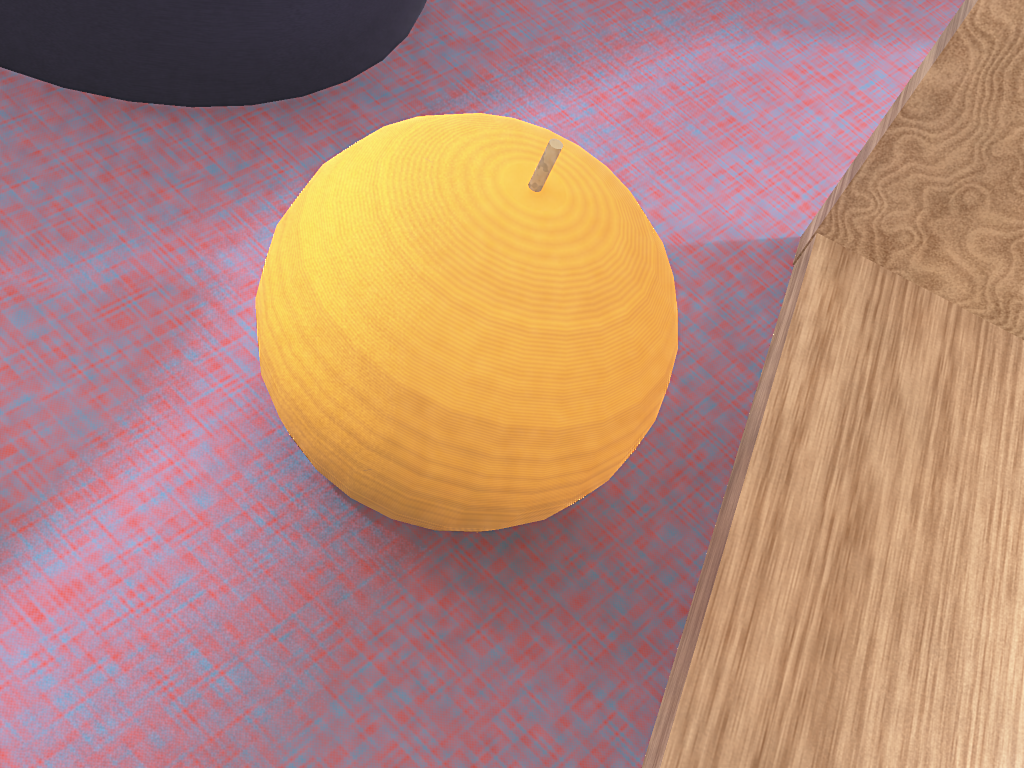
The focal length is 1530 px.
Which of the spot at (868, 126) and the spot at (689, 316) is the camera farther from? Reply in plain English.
In terms of distance to the camera, between the spot at (868, 126) and the spot at (689, 316) the larger belongs to the spot at (868, 126).

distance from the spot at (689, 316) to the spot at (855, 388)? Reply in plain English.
The spot at (689, 316) and the spot at (855, 388) are 4 centimeters apart.

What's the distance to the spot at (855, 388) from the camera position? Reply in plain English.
By my estimate, the spot at (855, 388) is 35 centimeters from the camera.

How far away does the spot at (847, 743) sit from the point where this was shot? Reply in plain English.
The image puts the spot at (847, 743) at a depth of 29 centimeters.

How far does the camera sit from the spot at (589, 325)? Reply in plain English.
The range from the camera to the spot at (589, 325) is 26 centimeters.

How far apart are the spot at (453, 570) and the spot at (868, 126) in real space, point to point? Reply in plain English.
distance from the spot at (453, 570) to the spot at (868, 126) is roughly 22 centimeters

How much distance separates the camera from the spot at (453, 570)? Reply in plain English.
The scene depth at the spot at (453, 570) is 30 centimeters.

